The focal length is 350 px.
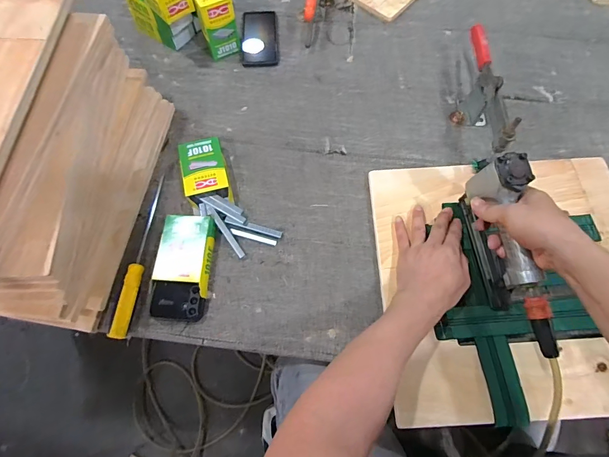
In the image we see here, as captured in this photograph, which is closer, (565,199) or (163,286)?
(163,286)

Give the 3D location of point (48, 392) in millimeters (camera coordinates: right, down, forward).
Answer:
(-749, 481, 1019)

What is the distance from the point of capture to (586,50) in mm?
745

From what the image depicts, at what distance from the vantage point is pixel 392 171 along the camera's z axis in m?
0.631

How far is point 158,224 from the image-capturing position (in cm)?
59.5

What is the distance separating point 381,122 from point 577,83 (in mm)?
414

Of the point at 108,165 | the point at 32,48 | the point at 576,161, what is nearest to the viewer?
the point at 32,48

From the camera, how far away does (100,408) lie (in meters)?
1.037

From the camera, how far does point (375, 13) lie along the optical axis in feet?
2.566

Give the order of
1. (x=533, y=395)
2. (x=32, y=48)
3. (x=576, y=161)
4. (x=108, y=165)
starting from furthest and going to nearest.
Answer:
(x=576, y=161) > (x=108, y=165) > (x=533, y=395) > (x=32, y=48)

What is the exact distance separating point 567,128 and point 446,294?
1.461ft

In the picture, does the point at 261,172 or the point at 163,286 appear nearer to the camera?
the point at 163,286

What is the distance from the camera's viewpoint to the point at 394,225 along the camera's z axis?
1.891 feet

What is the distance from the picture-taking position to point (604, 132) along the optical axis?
65.4 cm

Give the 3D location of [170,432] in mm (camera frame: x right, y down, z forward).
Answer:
(-361, 549, 934)

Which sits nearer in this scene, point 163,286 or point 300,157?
point 163,286

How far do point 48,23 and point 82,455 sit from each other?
3.603 feet

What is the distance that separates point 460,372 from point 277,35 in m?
0.750

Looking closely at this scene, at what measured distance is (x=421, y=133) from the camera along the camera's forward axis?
2.181 ft

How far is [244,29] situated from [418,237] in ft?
1.990

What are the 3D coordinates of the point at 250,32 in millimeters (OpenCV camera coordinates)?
(-122, -440, 780)

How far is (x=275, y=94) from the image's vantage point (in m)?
0.712

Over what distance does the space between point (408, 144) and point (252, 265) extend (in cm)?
36.5
